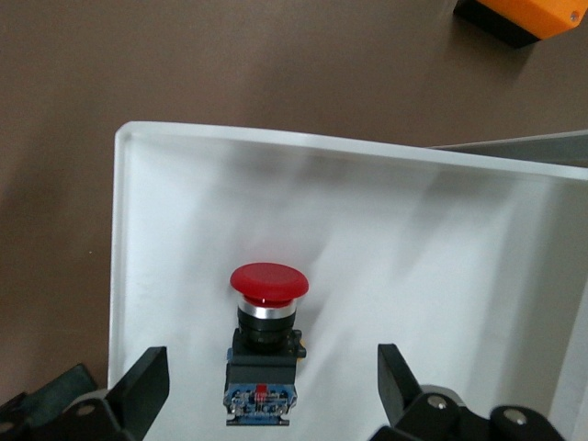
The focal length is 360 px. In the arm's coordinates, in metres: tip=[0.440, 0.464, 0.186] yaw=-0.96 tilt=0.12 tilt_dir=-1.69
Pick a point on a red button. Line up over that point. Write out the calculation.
Red button: at (266, 341)
Spot straight below the gripper: (271, 331)
Gap right in the picture ≈ -0.002 m
Gap up in the picture ≈ -0.006 m
Picture right, in the arm's axes = (cos(yaw), sin(yaw)) = (cos(-0.96), sin(-0.96)) = (0.574, -0.819)
Picture up, in the arm's axes = (-sin(yaw), cos(yaw)) = (0.819, 0.574)
Move = gap right × picture right + gap up × picture up = -0.002 × (0.574, -0.819) + (-0.006) × (0.819, 0.574) = (-0.006, -0.002) m
Goal = tip + move = (0.440, 0.464) + (-0.006, -0.002) = (0.434, 0.462) m
Length of the move = √((-0.006)² + (-0.002)²) = 0.006 m
Already lined up (within 0.02 m)? 0.006 < 0.02, so yes
